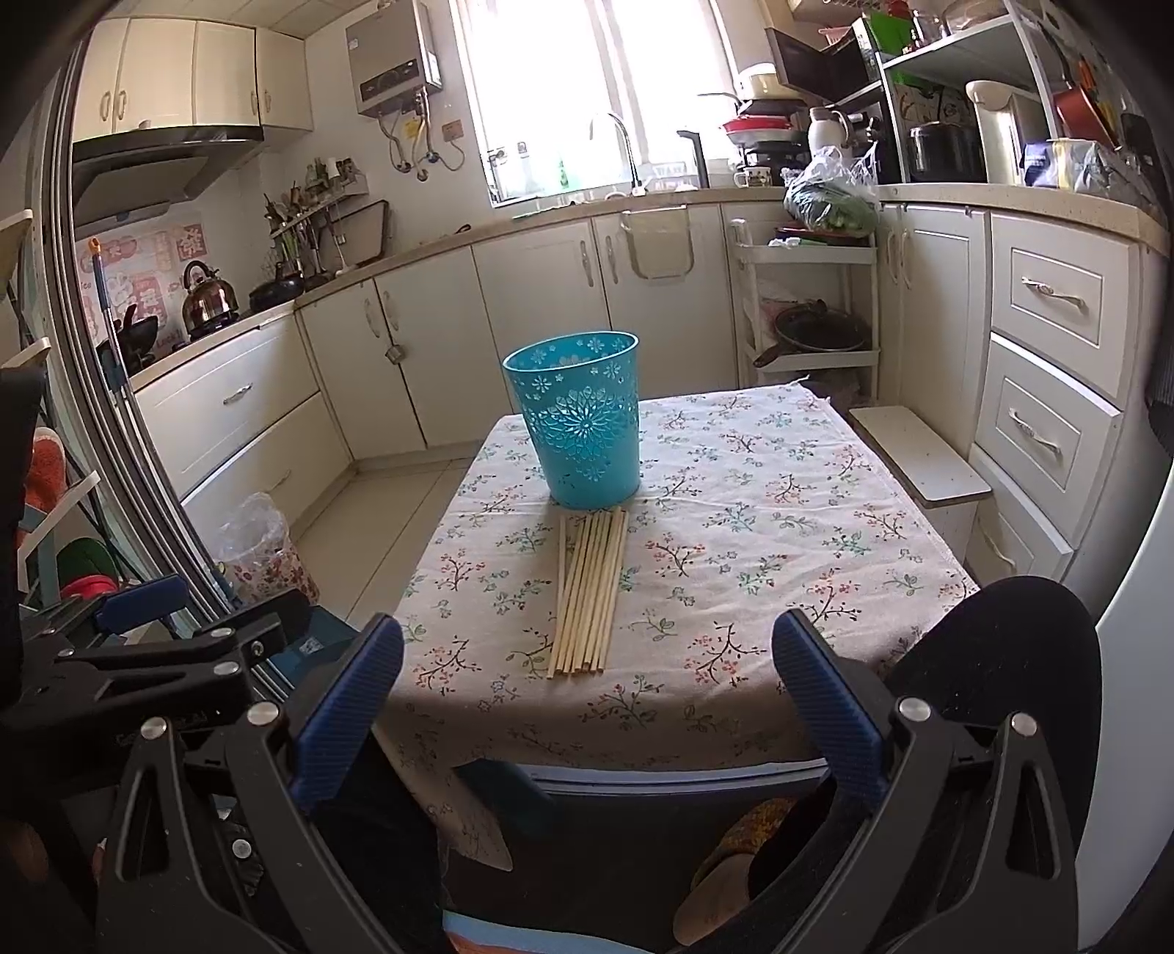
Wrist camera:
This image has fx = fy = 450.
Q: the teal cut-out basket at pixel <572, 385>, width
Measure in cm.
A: 11.1 cm.
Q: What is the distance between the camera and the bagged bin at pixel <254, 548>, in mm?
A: 905 mm.
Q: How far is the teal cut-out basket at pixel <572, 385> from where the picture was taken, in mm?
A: 405 mm.
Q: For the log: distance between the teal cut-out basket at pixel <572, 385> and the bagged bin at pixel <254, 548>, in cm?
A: 98.6 cm.
